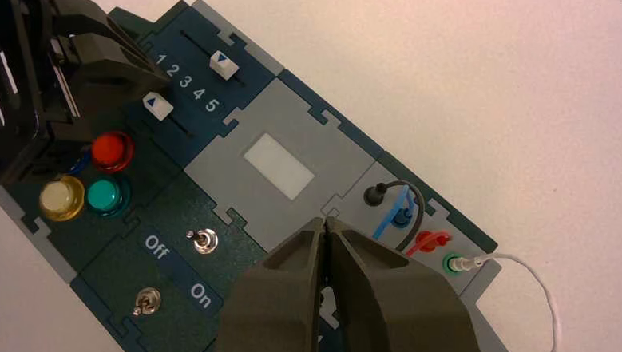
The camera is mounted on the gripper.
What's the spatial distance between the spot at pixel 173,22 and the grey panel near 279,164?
0.149 m
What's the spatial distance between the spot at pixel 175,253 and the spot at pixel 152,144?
0.082 m
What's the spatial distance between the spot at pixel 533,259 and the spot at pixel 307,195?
0.223 m
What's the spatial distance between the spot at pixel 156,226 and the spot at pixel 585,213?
0.372 m
